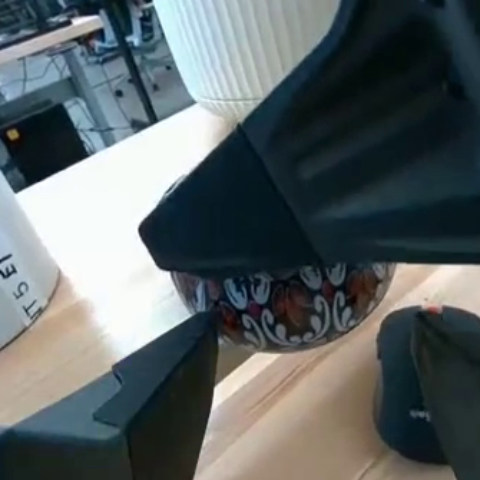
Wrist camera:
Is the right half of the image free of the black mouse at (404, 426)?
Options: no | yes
no
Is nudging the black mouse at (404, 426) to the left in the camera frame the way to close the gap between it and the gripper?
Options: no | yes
yes
